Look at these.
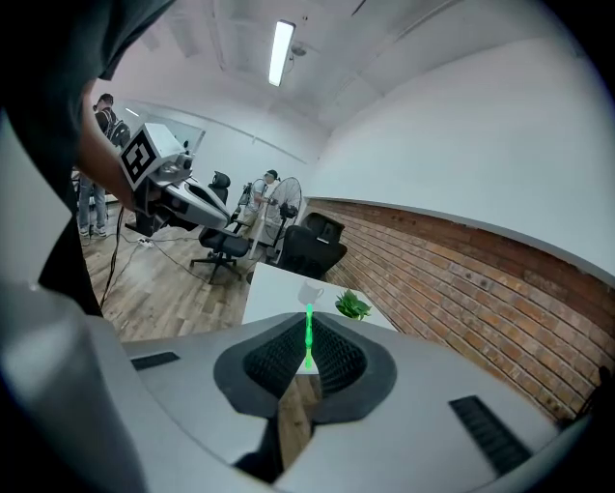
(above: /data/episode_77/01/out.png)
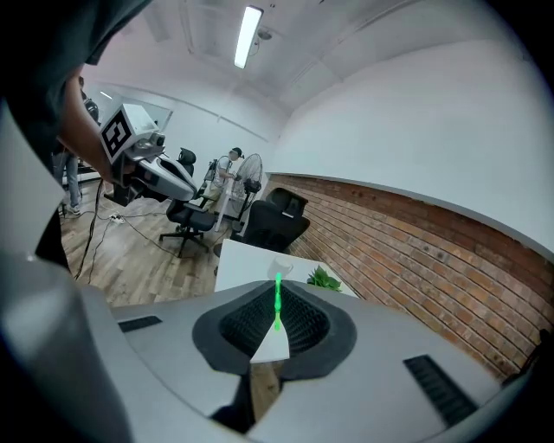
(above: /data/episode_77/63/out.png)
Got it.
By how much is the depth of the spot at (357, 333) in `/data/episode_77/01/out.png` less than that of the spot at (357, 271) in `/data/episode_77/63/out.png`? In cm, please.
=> 70 cm
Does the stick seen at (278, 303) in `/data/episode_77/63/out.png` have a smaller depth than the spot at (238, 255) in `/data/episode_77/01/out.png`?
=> yep
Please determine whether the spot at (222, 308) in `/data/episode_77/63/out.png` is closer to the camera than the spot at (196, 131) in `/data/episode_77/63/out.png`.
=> yep
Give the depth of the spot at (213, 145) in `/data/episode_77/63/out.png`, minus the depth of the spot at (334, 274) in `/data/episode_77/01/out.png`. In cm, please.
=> 110 cm
